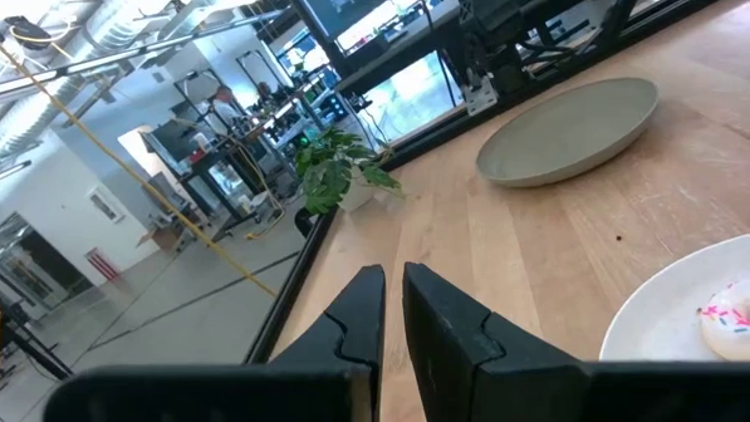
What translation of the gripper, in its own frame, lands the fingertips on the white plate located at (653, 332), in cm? 16.0 to the right; 9.1 down; 9.2 forward
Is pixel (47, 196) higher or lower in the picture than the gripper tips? higher
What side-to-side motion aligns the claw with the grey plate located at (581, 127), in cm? 24.4 to the right
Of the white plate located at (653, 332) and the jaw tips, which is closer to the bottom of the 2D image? the white plate located at (653, 332)
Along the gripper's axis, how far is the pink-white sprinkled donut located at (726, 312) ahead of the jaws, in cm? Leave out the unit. 7.6
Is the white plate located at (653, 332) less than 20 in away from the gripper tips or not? yes
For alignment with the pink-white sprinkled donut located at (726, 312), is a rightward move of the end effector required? yes
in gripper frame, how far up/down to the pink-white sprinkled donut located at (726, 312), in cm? 6.6 down
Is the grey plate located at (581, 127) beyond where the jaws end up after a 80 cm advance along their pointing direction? no
